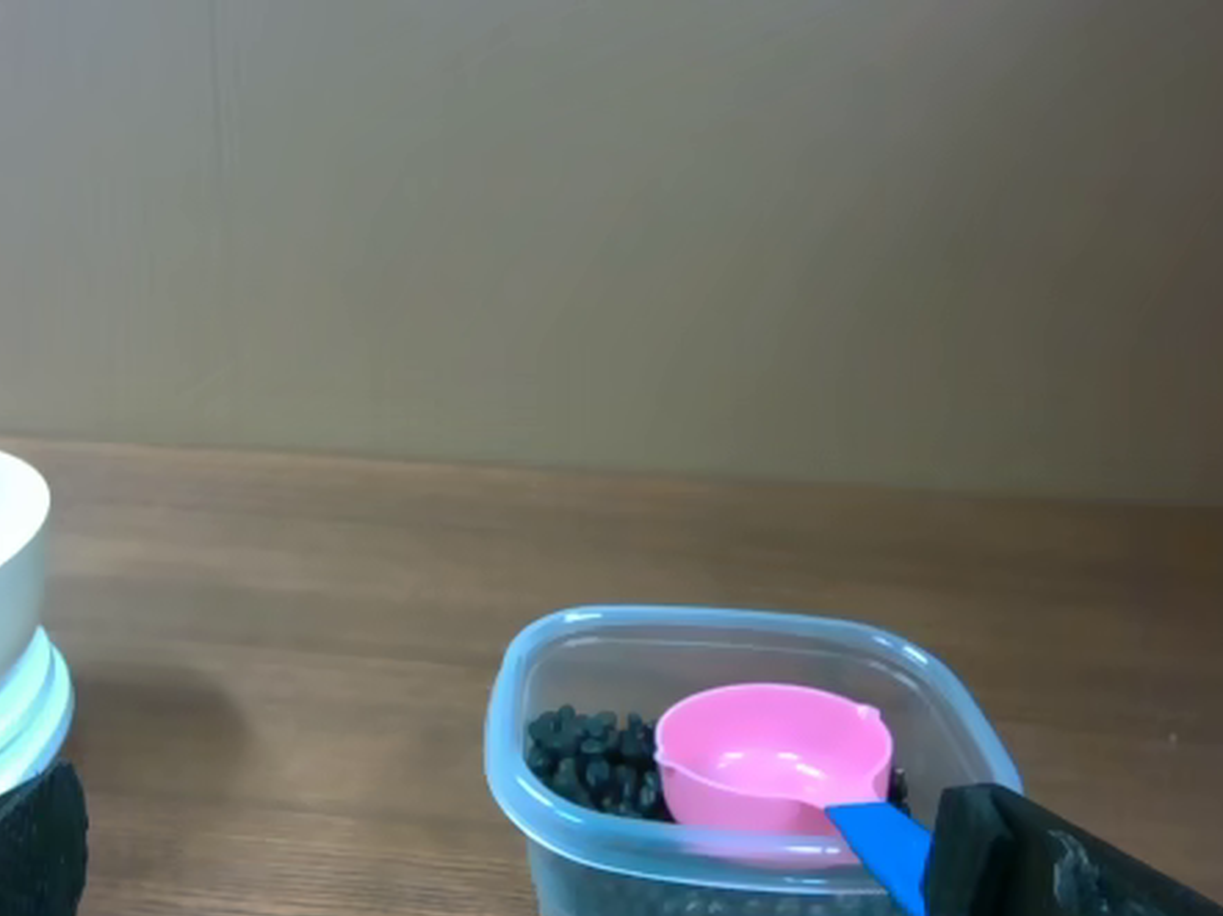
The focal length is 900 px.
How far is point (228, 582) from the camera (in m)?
0.483
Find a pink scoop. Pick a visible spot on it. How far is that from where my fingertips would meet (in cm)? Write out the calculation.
Where the fingertips would meet: pixel (520, 826), depth ≈ 9.5 cm
Pink scoop: pixel (773, 751), depth ≈ 31.0 cm
Ahead = object depth - fingertip depth = 31.0 - 9.5 = 21.5 cm
Right of the fingertips ≈ 8.7 cm
Down from the fingertips ≈ 5.3 cm
Distance = √(ahead² + right² + down²) = √(21.5² + 8.7² + 5.3²) = 23.8 cm
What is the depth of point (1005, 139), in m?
0.542
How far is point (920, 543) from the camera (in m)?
0.563
